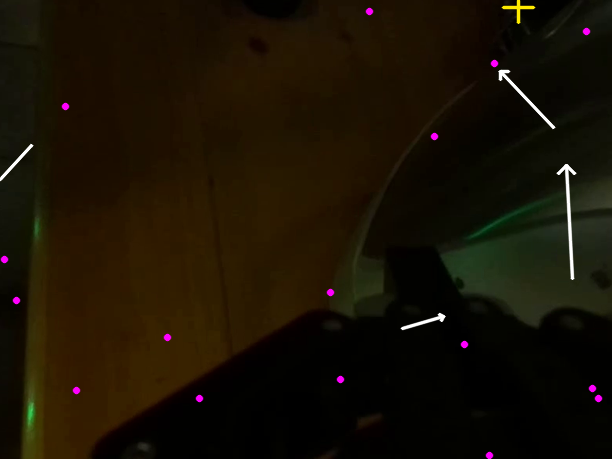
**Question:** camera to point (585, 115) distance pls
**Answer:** 8.0in

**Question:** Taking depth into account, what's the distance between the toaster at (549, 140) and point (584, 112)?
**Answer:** 0.6in

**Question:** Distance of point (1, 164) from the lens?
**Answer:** 45.7in

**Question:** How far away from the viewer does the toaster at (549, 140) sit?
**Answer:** 8.2in

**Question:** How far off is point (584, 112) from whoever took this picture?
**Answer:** 8.0in

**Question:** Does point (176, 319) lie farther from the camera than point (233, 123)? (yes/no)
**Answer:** No

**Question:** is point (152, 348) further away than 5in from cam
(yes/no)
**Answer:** Yes

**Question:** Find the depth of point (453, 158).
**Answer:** 10.1in

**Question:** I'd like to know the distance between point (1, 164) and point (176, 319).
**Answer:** 41.7in

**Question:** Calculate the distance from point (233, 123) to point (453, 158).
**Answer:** 5.6in

